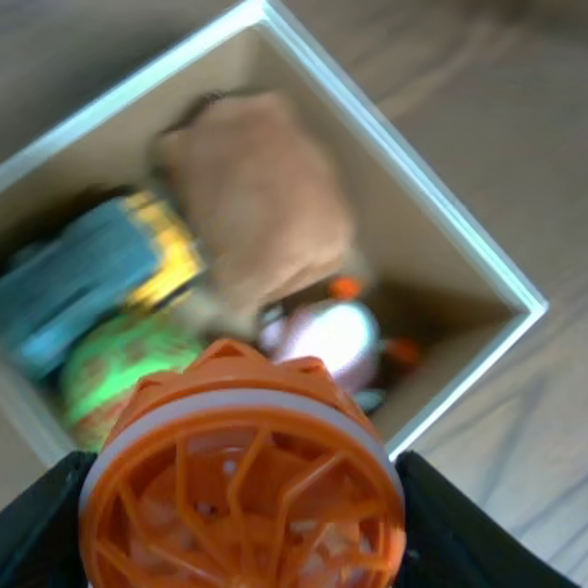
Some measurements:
With a dark bar growing down from the image's top, would the brown plush stay uncovered longer than the orange disc toy?
=> no
Pulled directly away from the camera, would the brown plush lead the way ahead of the orange disc toy?
=> yes
Would the orange disc toy take up less of the picture if it were relocated to the brown plush's position?
=> yes
